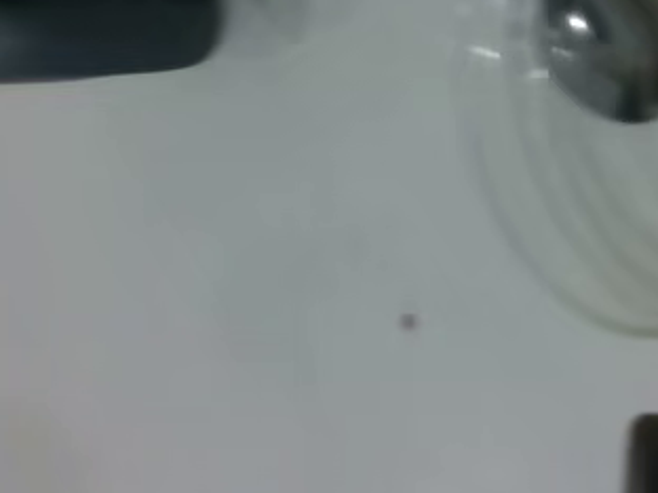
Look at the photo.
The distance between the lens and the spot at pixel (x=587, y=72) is 21.0 cm.
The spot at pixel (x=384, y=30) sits 27.7 cm from the camera.
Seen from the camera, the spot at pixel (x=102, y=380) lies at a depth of 48.7 cm.
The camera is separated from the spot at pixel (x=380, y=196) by 29.2 cm.
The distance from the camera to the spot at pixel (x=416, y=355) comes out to 29.4 cm.
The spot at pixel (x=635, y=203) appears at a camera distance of 22.1 cm.
